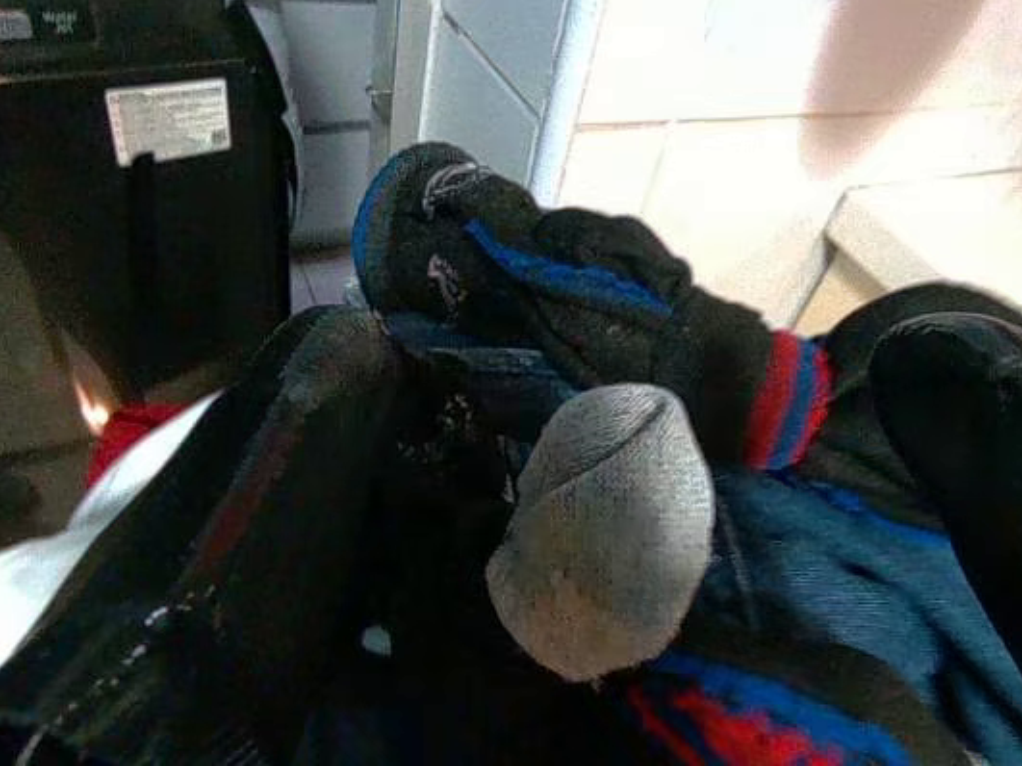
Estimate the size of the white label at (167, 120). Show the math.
Real size: about 4.9 cm
Edges: (164, 84), (172, 160)
Size in the image = sqrt((172 - 164)^2 + (160 - 84)^2) = 76 px
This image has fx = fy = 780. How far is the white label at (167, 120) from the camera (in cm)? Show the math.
Depth = focal length * real size / size in the image = 780 * 4.9 / 76 = 50.3 cm
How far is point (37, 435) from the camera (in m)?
0.581
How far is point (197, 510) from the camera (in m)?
0.061
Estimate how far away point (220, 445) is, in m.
0.067
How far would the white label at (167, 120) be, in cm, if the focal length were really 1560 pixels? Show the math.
Depth = focal length * real size / size in the image = 1560 * 4.9 / 76 = 100.6 cm
